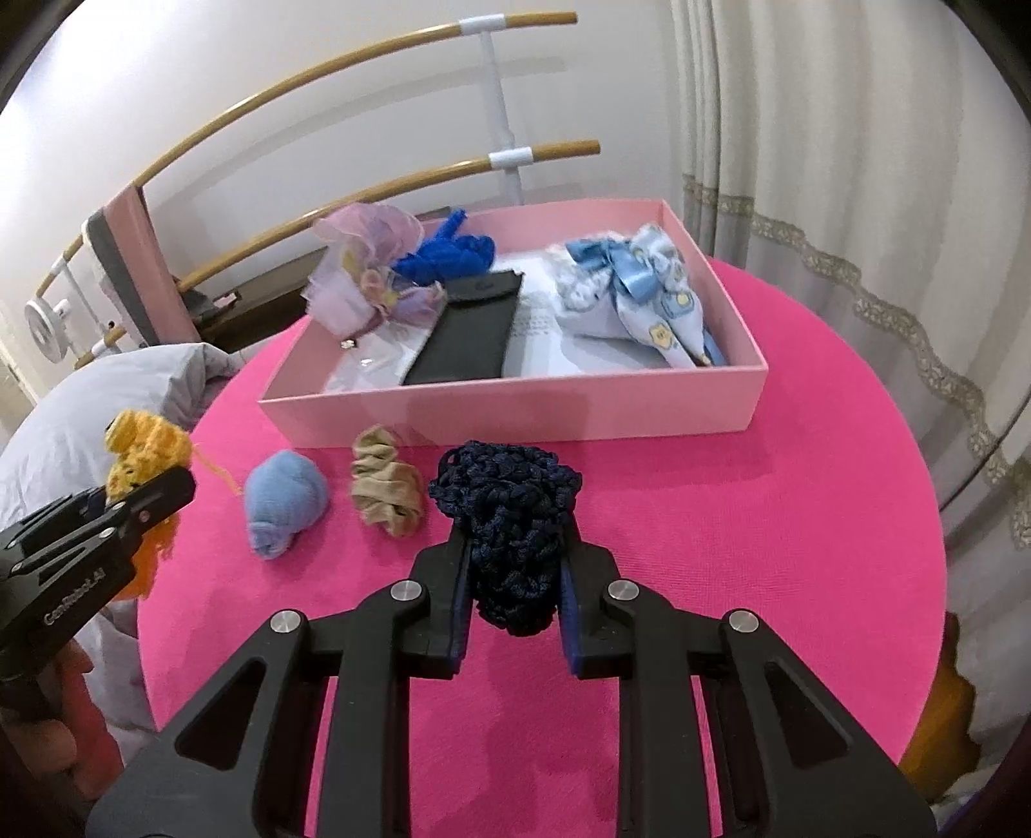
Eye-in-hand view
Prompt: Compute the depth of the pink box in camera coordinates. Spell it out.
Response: Eight inches.

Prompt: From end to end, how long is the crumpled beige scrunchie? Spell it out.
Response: Two inches.

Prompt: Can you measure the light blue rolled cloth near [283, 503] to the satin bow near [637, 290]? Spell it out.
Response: Eight inches.

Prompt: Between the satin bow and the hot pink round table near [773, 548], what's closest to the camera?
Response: The hot pink round table.

